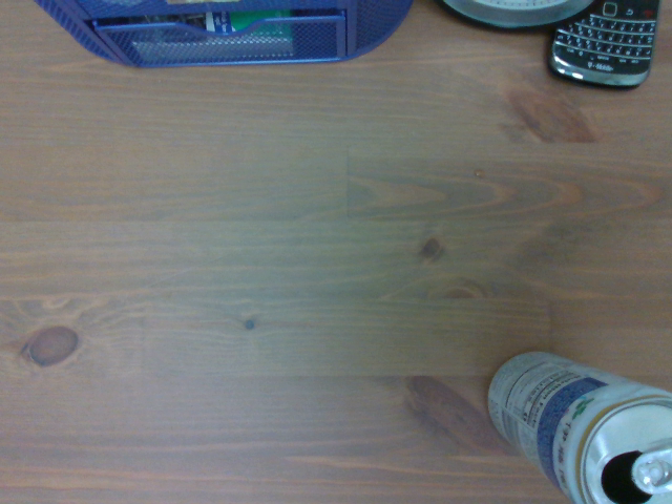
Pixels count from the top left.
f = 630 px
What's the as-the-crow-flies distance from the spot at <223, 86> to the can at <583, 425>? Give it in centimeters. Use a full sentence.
The segment joining the spot at <223, 86> and the can at <583, 425> has a length of 25.6 centimeters.

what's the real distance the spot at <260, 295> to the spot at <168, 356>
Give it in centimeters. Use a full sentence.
Between the spot at <260, 295> and the spot at <168, 356>, the distance is 6.2 centimeters.

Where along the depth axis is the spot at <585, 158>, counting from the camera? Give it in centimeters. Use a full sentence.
The range from the camera to the spot at <585, 158> is 36.2 centimeters.

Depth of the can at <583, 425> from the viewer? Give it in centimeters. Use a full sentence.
Looking through the camera, the can at <583, 425> is about 24.3 centimeters away.

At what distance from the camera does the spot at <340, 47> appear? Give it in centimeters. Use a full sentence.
The z-distance from the camera to the spot at <340, 47> is 35.1 centimeters.

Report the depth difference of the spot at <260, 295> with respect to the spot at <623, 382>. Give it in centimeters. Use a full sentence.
Behind the spot at <623, 382>, at a greater camera distance, sits the spot at <260, 295>, by 10.1 centimeters.

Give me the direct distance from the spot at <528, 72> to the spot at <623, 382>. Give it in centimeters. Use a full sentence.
The spot at <623, 382> lies at a distance from the spot at <528, 72> of about 19.0 centimeters.

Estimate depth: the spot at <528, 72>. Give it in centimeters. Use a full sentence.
The estimated depth of the spot at <528, 72> from the camera is 36.6 centimeters.

